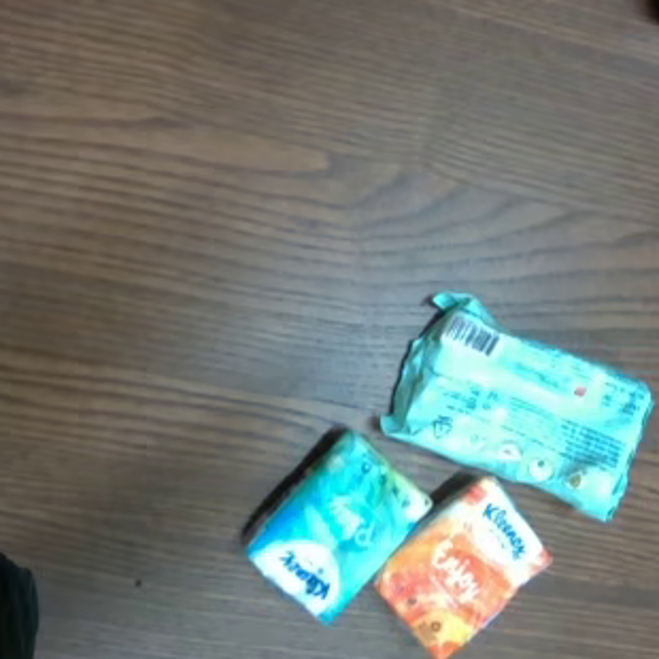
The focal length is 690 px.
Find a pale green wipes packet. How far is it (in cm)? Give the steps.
Position in the image: (509, 404)
Endpoints: (406, 356), (635, 448)
Span in the image = √((635 − 406)² + (448 − 356)²) = 247 px
Real span ≈ 11.9 cm
Depth = focal length × real span / span in the image = 690 × 11.9 / 247 = 33.2 cm
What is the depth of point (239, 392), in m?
0.331
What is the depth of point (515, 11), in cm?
36.2
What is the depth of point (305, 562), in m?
0.308
